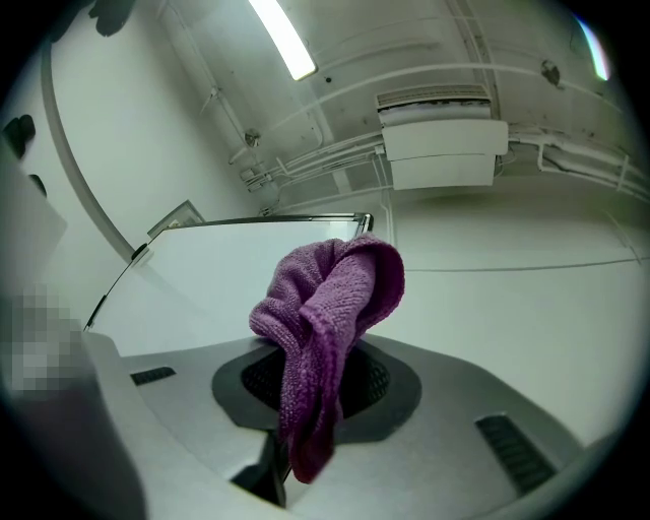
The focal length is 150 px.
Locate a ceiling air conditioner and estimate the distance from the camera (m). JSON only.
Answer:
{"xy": [447, 153], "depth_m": 0.813}

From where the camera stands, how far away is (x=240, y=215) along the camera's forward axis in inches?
75.13

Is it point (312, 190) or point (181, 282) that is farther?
point (312, 190)

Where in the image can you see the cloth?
(325, 336)

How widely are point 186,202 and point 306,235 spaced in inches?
74.31

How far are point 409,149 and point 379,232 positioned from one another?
2.253 ft

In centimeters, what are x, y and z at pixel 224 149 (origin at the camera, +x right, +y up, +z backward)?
(-130.0, 141.6, -164.1)

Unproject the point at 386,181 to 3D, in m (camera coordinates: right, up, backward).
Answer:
(0.664, 0.745, -1.412)

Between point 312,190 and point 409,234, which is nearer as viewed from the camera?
point 409,234

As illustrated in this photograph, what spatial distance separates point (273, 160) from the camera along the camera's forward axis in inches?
67.59

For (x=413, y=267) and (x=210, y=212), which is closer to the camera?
(x=413, y=267)

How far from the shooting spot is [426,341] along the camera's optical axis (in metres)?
0.563

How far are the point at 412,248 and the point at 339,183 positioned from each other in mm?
1145

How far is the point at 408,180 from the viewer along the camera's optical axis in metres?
1.090

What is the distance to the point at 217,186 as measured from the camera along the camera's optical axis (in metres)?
1.622

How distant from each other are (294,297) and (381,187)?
5.323 feet

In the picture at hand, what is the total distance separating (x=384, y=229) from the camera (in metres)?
1.188

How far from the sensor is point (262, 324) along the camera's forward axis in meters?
0.075

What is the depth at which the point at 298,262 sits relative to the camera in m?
0.097
